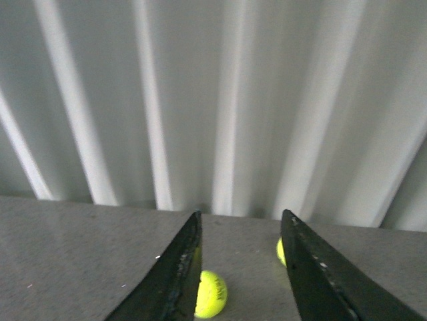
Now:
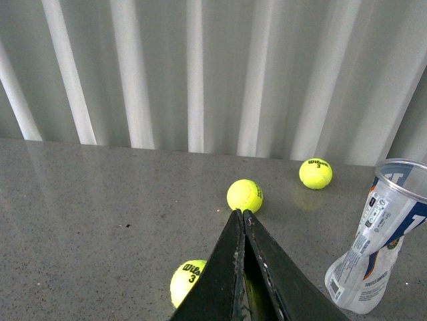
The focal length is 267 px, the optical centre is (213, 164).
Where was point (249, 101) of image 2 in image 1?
[220, 159]
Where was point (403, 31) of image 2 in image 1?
[400, 88]
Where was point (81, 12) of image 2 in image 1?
[17, 63]
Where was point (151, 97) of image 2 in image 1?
[108, 153]
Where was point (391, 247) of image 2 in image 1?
out of view
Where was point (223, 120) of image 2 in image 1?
[193, 177]
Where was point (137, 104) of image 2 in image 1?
[92, 161]
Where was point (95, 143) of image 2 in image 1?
[52, 198]
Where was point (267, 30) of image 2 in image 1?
[236, 85]
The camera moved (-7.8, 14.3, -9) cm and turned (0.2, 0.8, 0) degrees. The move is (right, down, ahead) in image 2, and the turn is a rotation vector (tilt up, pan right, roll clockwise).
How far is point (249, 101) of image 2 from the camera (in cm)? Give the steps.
Same point in image 1: (220, 159)
Lens distortion: small
Without the rotation = (220, 159) rotated by (-0.2, -0.8, 0) degrees = (216, 160)
Parallax in y = 160 − 101 = 59 px
Pixels from centre = 160 − 164 = -4 px
Depth = (focal length × move down − pixels from centre × move ahead) ÷ parallax = (267 × 14.3 − (-4) × (-9)) ÷ 59 = (3818.1 − 36) ÷ 59 = 3782.1 ÷ 59 = 64.1 cm
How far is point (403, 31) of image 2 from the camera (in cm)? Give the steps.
Same point in image 1: (400, 88)
Lens distortion: small
Without the rotation = (400, 88) rotated by (-0.2, -0.8, 0) degrees = (394, 90)
Parallax in y = 90 − 31 = 59 px
Pixels from centre = 90 − 164 = -74 px
Depth = (focal length × move down − pixels from centre × move ahead) ÷ parallax = (267 × 14.3 − (-74) × (-9)) ÷ 59 = (3818.1 − 666) ÷ 59 = 3152.1 ÷ 59 = 53.4 cm
